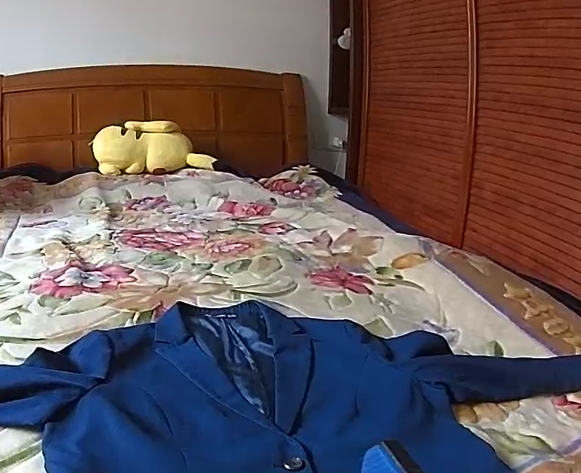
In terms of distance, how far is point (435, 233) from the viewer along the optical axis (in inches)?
58.07

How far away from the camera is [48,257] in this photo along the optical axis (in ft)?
3.087

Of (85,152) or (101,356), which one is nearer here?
(101,356)

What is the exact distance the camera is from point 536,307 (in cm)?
81.5

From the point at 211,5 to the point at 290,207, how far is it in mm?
1137

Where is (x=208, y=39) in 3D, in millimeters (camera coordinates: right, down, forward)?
(-320, -903, 2019)

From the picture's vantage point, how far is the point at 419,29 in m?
1.475

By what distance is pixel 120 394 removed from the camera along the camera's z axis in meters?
0.469

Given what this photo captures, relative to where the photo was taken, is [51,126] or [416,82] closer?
[416,82]

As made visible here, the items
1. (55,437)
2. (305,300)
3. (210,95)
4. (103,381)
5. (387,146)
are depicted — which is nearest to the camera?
(55,437)

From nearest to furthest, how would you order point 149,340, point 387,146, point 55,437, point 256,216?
point 55,437
point 149,340
point 256,216
point 387,146

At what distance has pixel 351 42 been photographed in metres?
1.837

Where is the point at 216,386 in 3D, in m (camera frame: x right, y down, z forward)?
(-0.085, 0.177, 0.540)

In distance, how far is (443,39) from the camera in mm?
1359

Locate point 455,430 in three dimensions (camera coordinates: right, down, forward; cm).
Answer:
(20.3, 21.0, 49.9)

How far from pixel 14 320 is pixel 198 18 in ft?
5.725

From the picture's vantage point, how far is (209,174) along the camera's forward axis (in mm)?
1732

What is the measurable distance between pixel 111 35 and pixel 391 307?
170.1 cm

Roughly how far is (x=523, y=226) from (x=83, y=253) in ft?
3.511

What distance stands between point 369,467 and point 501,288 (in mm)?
872

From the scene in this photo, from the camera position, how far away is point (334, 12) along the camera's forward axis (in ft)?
7.068

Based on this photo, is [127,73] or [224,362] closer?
[224,362]

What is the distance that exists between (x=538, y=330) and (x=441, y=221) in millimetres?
718
